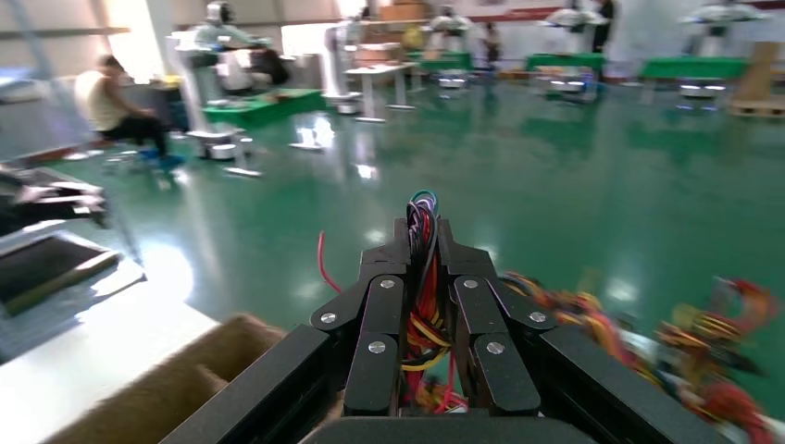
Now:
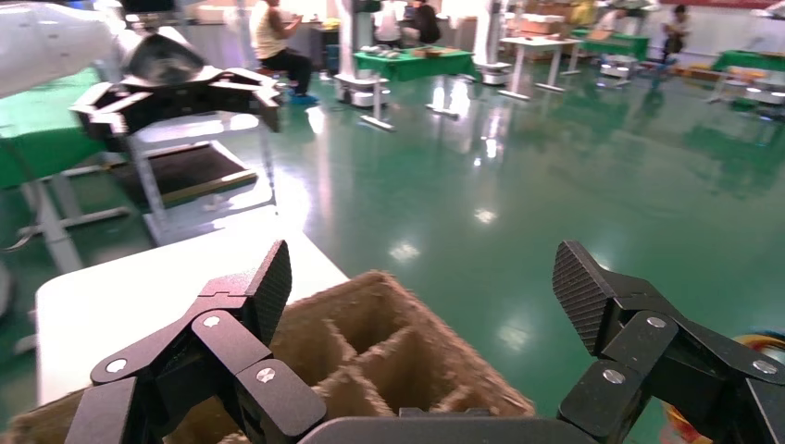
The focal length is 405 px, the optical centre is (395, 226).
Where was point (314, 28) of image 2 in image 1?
[154, 88]
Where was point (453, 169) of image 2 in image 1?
[330, 200]
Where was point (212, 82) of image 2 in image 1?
[35, 200]
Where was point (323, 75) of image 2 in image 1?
[176, 134]
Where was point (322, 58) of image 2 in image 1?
[171, 117]
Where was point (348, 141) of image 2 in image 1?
[219, 195]
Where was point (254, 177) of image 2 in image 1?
[115, 258]
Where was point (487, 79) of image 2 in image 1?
[343, 109]
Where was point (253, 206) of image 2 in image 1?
[121, 288]
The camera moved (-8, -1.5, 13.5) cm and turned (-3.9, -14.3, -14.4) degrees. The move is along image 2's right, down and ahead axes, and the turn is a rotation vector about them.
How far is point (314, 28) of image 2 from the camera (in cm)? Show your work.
Match in image 1: (154, 88)
Lens distortion: small
With the camera's turn undone = (154, 88) rotated by (3.9, 14.3, 14.4) degrees = (310, 31)
Shift in x = 310 - 314 = -4 px, too small to triangulate
Estimated depth ~ 549.4 cm
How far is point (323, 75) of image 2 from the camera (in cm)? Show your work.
Match in image 1: (176, 134)
Lens distortion: small
With the camera's turn undone = (176, 134) rotated by (3.9, 14.3, 14.4) degrees = (319, 78)
Shift in x = 319 - 323 = -4 px, too small to triangulate
Estimated depth ~ 584.3 cm
